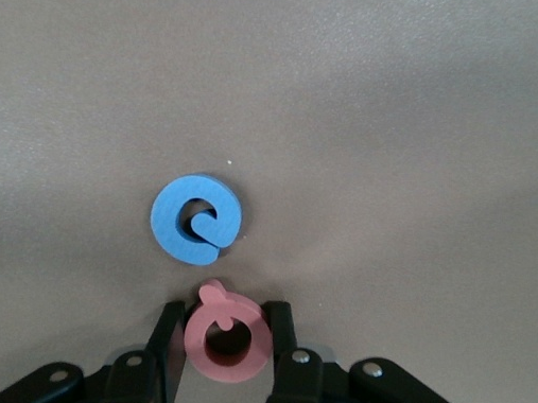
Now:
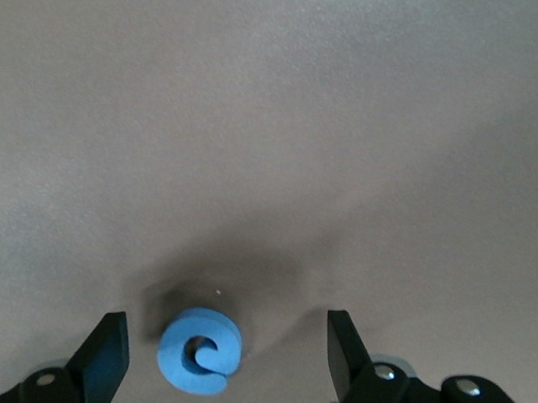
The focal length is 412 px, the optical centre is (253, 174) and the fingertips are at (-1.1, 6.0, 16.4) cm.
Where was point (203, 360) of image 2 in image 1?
[199, 225]
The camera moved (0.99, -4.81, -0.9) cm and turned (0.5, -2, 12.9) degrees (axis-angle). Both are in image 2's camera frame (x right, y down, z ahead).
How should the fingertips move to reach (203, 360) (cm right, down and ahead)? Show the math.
In image 1: (199, 225)
Lens distortion: small
Corrected for the turn = (199, 225) rotated by (-0.5, 2, -12.9) degrees = (226, 238)
Shift in y = 238 - 360 = -122 px
Pixels from centre = 238 - 174 = 64 px
Depth = (focal length * move down - pixels from centre * move ahead) / shift = (412 * (-4.81) - 64 * (-0.9)) / (-122) = (-1981.72 - (-57.6)) / (-122) = -1924.12 / (-122) = 15.8 cm
Right of the camera = (x - centre x) * depth / focal length = (203 - 253) * 15.8 / 412 = -1.9 cm
Down from the camera = (y - centre y) * depth / focal length = (360 - 174) * 15.8 / 412 = 7.1 cm
Offset = (right, down, depth) - fingertips = (-1.9, 7.1, 15.8) - (-1.1, 6.0, 16.4) = (-0.8, 1.1, -0.6) cm
Would the fingertips close on that exact spot? maybe
